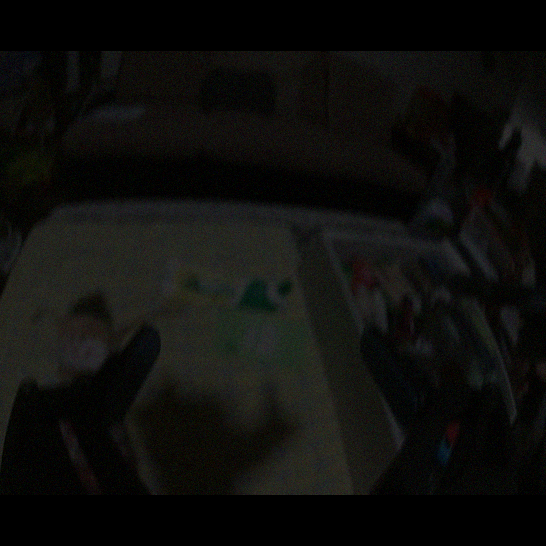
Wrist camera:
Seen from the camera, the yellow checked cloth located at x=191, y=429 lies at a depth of 21.2 centimetres.
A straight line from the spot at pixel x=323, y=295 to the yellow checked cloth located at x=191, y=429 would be 23.1 centimetres long.
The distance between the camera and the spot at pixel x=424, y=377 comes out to 6.9 centimetres.
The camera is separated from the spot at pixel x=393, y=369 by 7.7 centimetres.
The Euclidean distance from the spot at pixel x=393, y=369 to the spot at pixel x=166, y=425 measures 24.4 centimetres.
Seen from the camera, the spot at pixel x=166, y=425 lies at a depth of 20.5 centimetres.
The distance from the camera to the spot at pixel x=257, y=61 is 87.7 centimetres.
